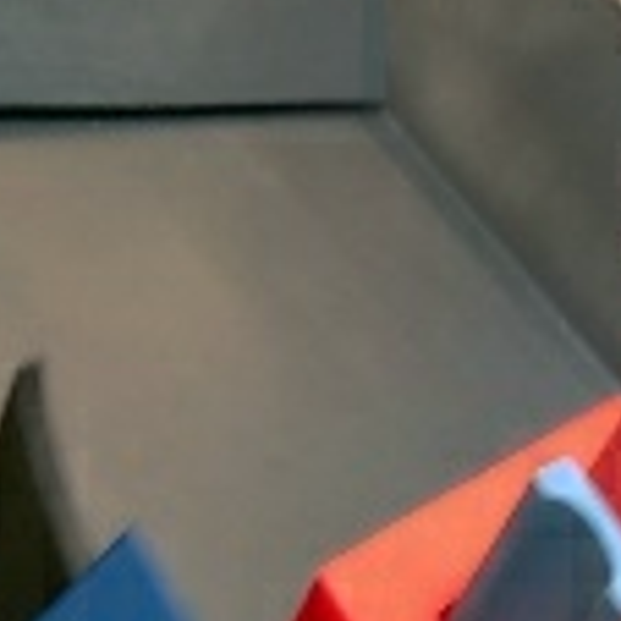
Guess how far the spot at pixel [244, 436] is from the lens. It's 36 centimeters away.
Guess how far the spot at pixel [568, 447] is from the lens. It's 37 centimeters away.
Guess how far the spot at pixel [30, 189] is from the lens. It's 39 centimeters away.
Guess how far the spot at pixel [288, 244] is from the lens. It's 46 centimeters away.
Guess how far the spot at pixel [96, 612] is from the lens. It's 19 centimeters away.
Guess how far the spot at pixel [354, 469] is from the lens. It's 38 centimeters away.
